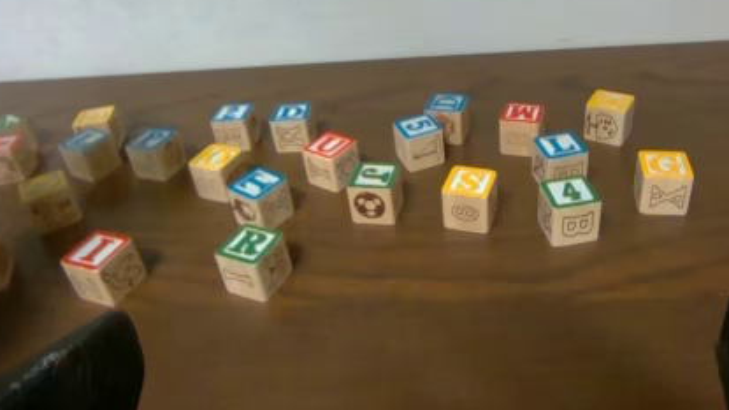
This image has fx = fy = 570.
1. To keep a tool well away from the cube @ (663, 175), on which side of the block @ (104, 270) should it wait, left or right in the image?
Left.
2. Ranked by vertical place in the image, with rank 1 nearest the top edge, which of the block @ (104, 270) or the cube @ (663, 175) has the lower-numbered rank?
The cube.
3. Suppose the block @ (104, 270) and the cube @ (663, 175) swapped positions. From the camera's view, which side of the cube @ (663, 175) would the block @ (104, 270) sit on, left or right?
Right.
